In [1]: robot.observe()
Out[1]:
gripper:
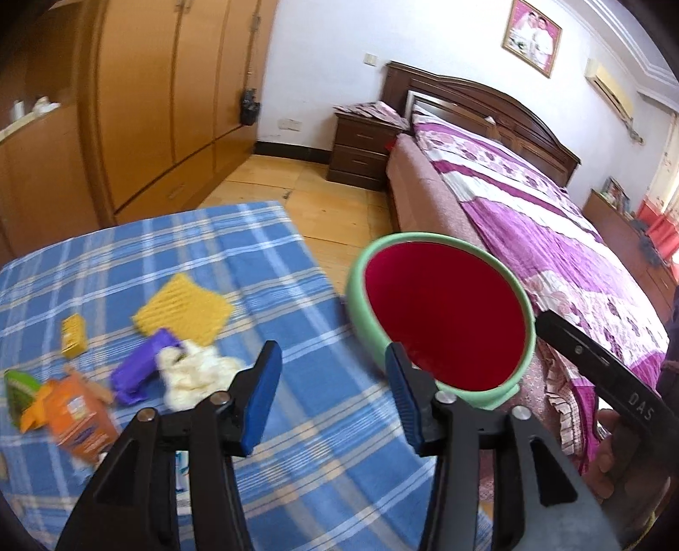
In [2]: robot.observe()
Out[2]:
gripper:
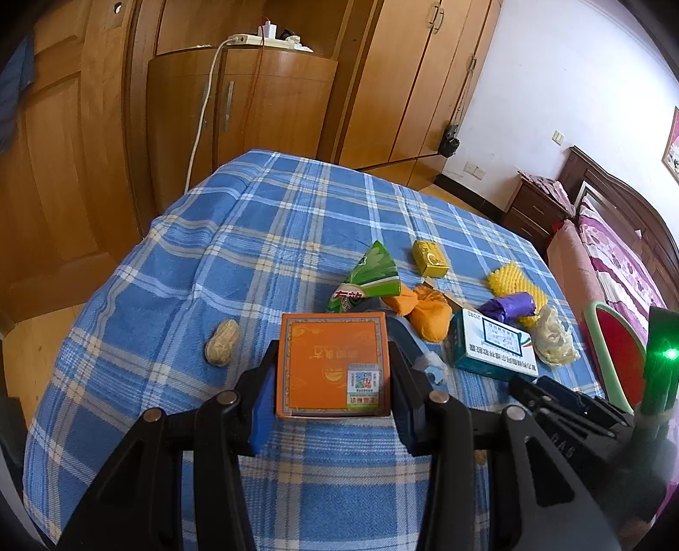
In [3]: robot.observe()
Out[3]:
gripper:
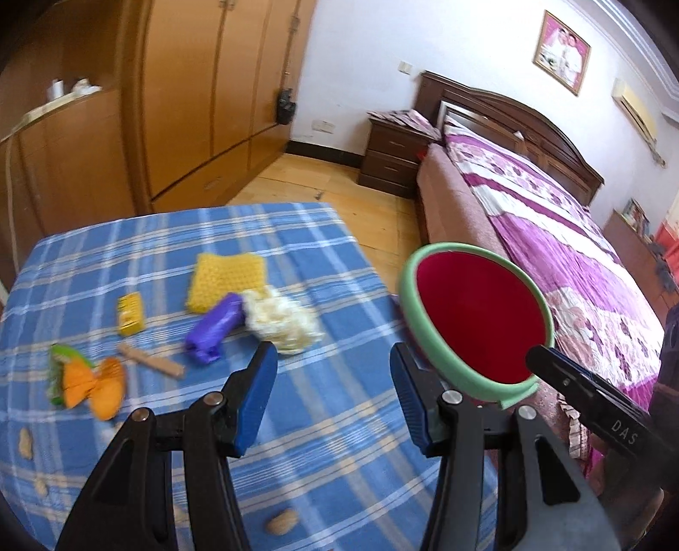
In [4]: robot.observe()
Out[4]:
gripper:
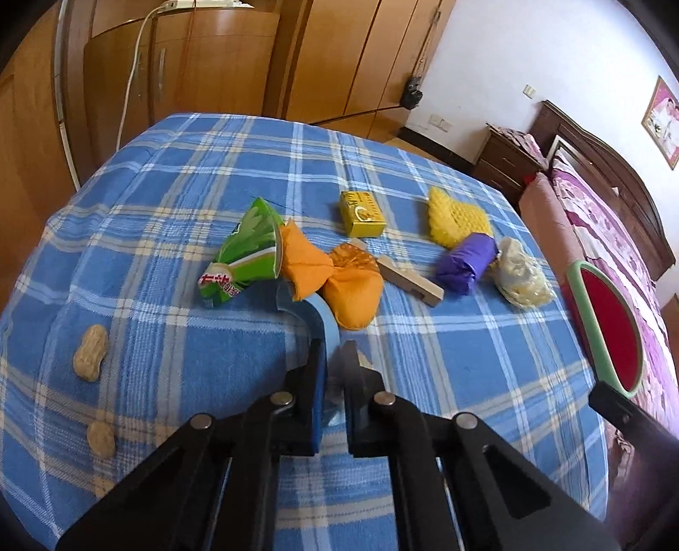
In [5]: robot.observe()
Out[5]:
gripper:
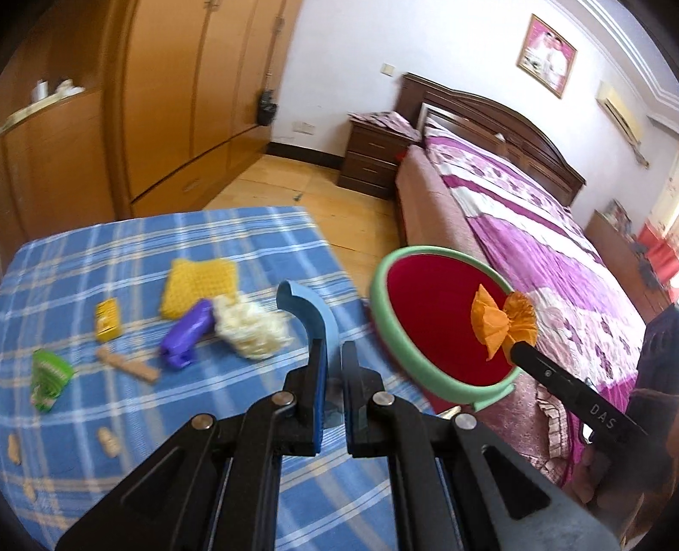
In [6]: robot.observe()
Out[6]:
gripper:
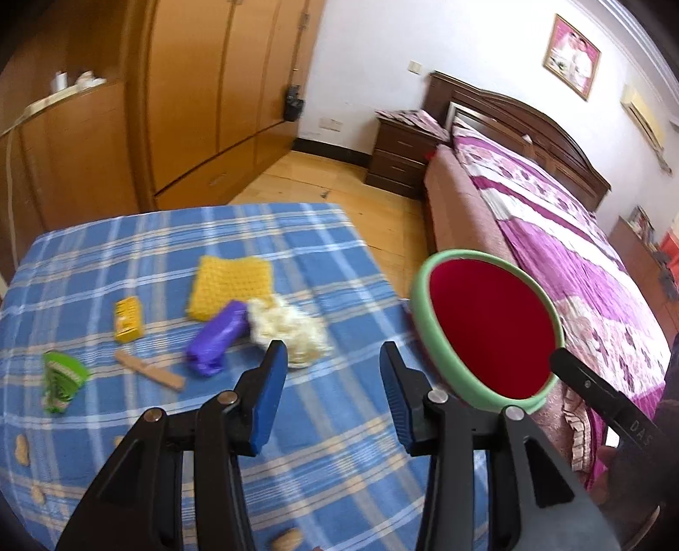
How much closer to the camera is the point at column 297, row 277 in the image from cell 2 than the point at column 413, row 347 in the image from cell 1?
27.9cm
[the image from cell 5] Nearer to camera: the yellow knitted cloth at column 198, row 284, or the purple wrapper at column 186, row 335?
the purple wrapper
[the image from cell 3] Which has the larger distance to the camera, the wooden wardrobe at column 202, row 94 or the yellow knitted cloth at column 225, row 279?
the wooden wardrobe
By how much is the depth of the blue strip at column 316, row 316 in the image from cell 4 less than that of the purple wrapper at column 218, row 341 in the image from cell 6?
6.5cm
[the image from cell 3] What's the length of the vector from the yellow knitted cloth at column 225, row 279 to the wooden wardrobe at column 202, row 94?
approx. 91.8cm
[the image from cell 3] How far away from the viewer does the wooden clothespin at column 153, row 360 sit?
approx. 18.1cm
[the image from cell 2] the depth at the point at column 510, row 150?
approx. 161.0cm
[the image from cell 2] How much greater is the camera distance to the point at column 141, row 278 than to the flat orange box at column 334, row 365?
approx. 6.3cm
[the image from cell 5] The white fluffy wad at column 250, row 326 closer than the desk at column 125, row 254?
yes
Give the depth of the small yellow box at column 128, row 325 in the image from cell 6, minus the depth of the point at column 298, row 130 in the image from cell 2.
-53.6cm
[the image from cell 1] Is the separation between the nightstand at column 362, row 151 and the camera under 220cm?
yes
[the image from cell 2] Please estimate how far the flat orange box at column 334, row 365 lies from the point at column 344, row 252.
approx. 16.4cm
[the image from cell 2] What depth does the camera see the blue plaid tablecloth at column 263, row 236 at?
approx. 23.7cm
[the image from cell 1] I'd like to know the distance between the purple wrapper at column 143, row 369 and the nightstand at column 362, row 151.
approx. 178.4cm
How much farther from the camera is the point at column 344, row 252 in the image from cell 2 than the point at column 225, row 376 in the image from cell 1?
9.0cm
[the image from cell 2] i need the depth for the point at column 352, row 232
approx. 27.8cm
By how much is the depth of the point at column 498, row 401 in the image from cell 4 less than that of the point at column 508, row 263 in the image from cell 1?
42.5cm
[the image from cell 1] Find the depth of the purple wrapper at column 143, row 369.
approx. 15.2cm
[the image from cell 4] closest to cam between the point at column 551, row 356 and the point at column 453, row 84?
the point at column 551, row 356
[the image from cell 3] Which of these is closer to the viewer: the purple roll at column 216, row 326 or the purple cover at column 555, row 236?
the purple roll
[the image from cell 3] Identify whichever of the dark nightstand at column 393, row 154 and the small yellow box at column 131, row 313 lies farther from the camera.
the dark nightstand
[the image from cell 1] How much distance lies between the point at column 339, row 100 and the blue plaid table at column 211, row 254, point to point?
approx. 193.4cm
